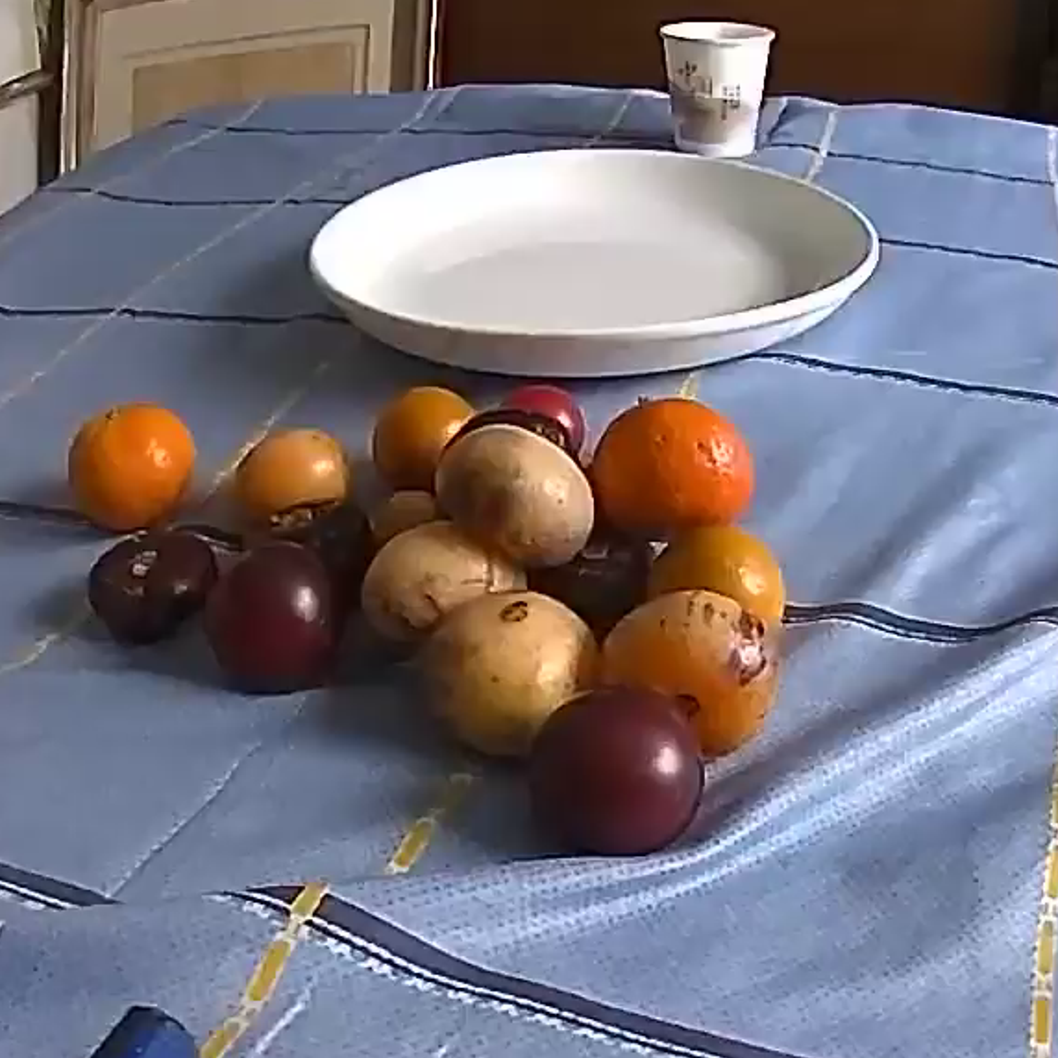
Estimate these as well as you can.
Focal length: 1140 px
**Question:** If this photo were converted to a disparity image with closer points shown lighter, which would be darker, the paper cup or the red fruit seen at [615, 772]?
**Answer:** the paper cup

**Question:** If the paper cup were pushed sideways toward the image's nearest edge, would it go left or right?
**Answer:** right

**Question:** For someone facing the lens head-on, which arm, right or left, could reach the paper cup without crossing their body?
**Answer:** left

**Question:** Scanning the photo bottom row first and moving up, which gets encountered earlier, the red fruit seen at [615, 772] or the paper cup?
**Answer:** the red fruit

